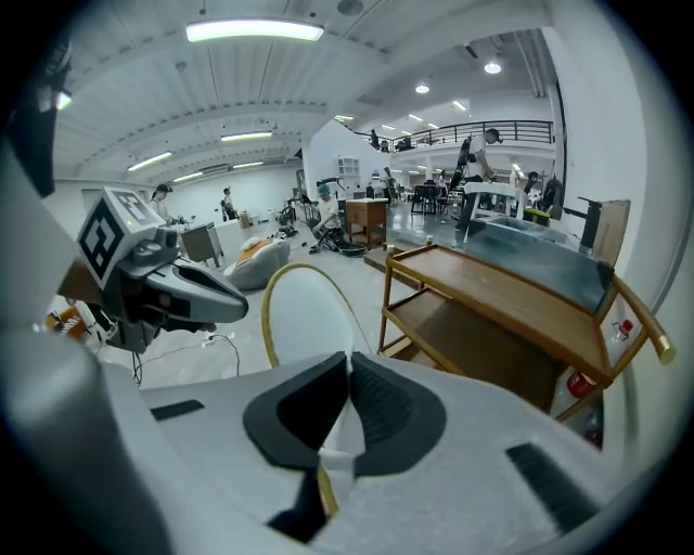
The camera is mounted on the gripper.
the depth at pixel (243, 256) in feet?
5.6 feet
Could you tell me how far apart the white slipper @ (309, 313) and pixel (415, 246) really are in feet?
7.1 feet
How far back from the lens is the white slipper @ (309, 313) in feet?
0.4 feet
Which lies at the greater depth: pixel (281, 337) or pixel (415, 246)?
Pixel (415, 246)
Work out how far pixel (238, 301) is from the camera's viewpoint. Measure in feet.
0.5 feet
Is pixel (382, 253) further back in the scene than pixel (348, 244)? Write 1 for yes and 0 for no.
0
